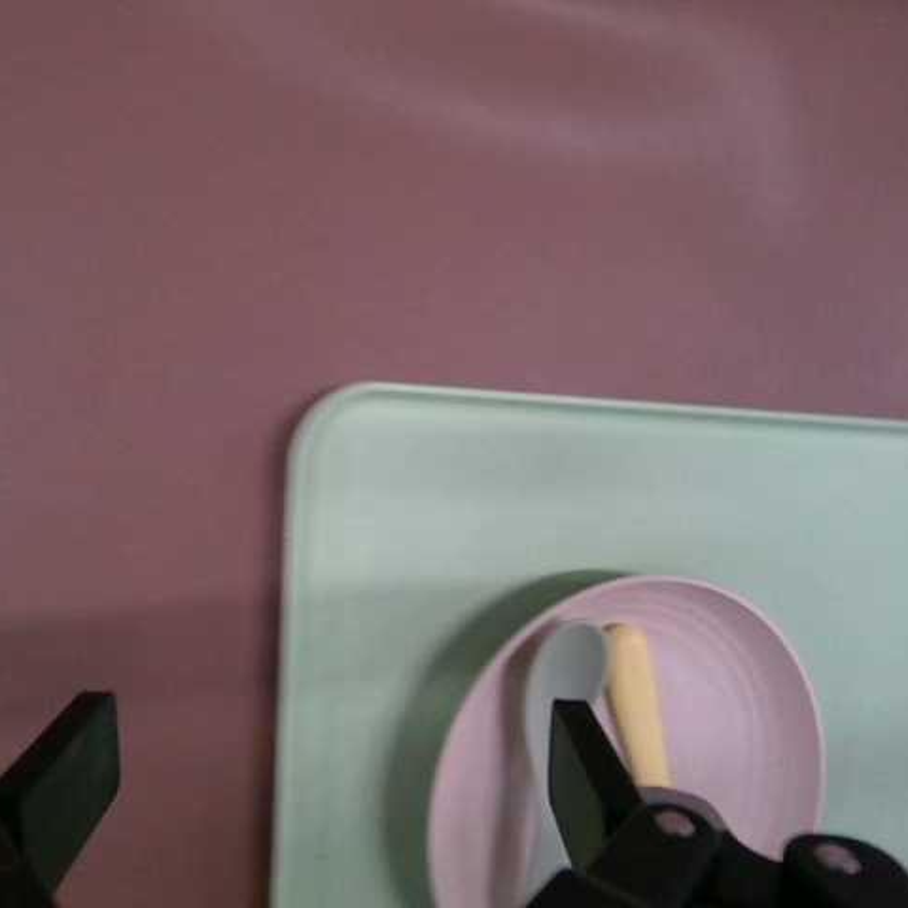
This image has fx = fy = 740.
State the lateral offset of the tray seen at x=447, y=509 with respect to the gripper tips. 3.8 centimeters to the right.
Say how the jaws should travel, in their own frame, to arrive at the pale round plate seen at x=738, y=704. It's 18.1 centimeters to the right, 7.0 centimeters down and 17.9 centimeters forward.
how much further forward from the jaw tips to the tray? Approximately 15.1 centimeters.
